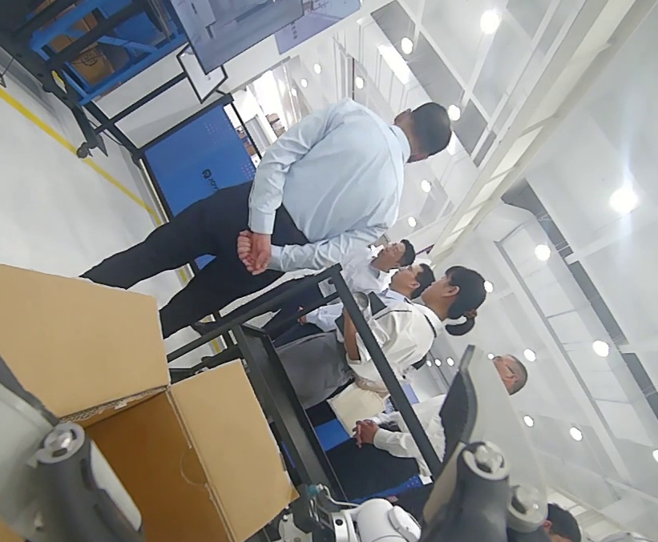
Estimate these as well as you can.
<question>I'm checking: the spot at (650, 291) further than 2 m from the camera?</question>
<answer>Yes</answer>
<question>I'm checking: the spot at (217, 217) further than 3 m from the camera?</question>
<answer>No</answer>
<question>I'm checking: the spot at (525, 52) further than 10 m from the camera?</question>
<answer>No</answer>
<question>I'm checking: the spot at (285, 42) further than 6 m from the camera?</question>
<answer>No</answer>
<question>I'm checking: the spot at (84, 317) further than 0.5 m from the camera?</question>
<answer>No</answer>
